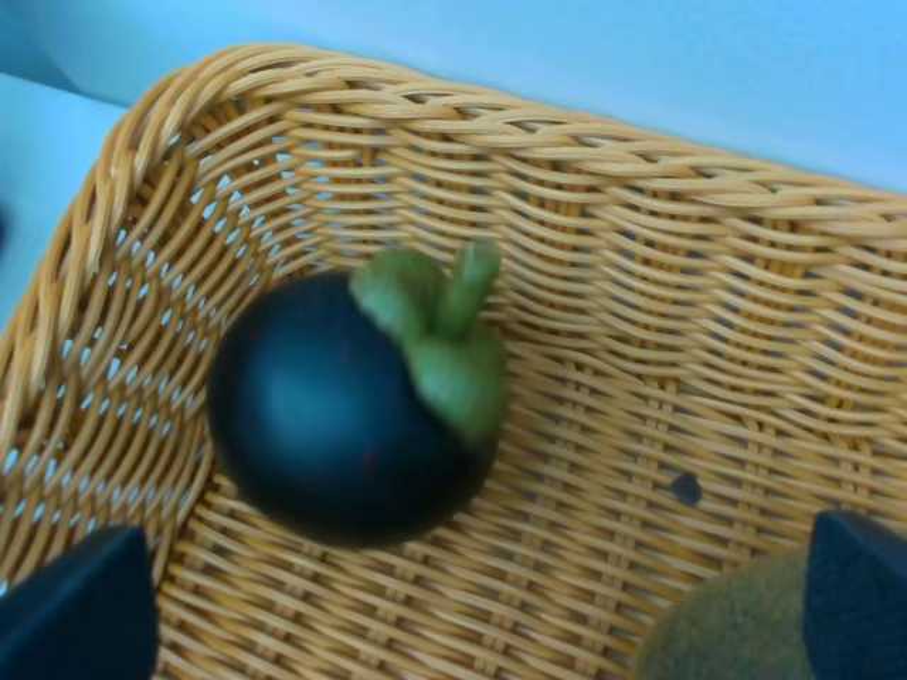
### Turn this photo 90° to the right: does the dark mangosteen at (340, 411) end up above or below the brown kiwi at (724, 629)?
above

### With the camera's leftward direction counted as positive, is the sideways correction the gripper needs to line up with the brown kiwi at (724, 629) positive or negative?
negative

